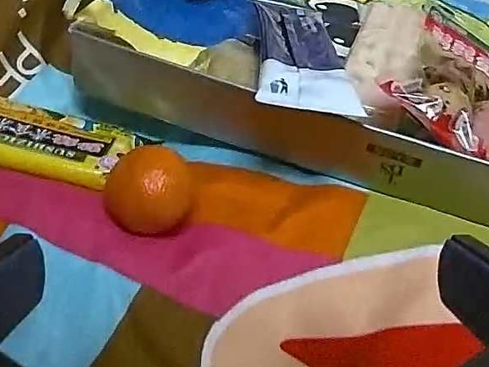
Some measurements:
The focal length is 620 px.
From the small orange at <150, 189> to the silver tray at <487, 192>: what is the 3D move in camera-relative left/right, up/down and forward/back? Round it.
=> Right by 5 inches, down by 0 inches, forward by 0 inches
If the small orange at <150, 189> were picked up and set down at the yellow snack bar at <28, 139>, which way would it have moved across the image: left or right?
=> Left
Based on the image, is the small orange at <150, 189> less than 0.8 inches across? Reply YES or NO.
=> NO
